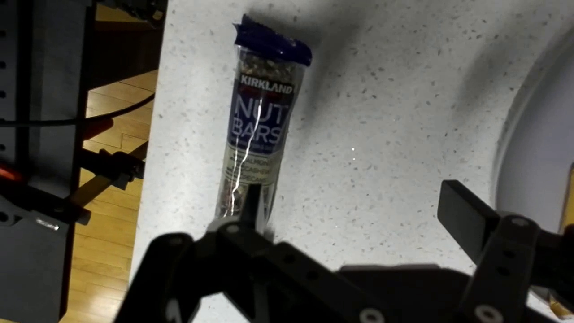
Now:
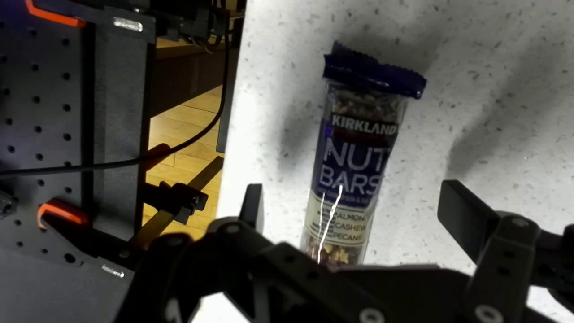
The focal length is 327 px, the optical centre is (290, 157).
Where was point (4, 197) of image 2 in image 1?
out of view
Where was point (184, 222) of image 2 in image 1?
[122, 188]
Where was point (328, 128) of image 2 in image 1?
[238, 86]
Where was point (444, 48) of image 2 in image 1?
[331, 27]
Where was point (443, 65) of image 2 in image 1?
[331, 41]
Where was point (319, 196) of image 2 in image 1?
[232, 145]
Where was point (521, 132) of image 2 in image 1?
[389, 99]
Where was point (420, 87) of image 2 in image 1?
[309, 56]
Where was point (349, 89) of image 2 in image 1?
[254, 55]
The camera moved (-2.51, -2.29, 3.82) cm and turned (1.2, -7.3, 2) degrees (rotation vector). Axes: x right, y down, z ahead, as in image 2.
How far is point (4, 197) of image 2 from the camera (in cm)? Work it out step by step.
Match in image 1: out of view, so can't triangulate
Depth ≈ 29.2 cm
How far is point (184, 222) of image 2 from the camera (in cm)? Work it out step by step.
Match in image 1: (122, 188)
Lens distortion: small
Without the rotation = (122, 188) rotated by (-1.2, 7.3, -2) degrees = (173, 198)
Parallax in y = 198 - 222 = -24 px
Pixels from centre = 198 - 157 = 41 px
Depth = (focal length × move down - pixels from centre × move ahead) / parallax = (327 × (-2.29) - 41 × 3.82) / (-24) = (-748.83 - 156.62) / (-24) = -905.45 / (-24) = 37.7 cm
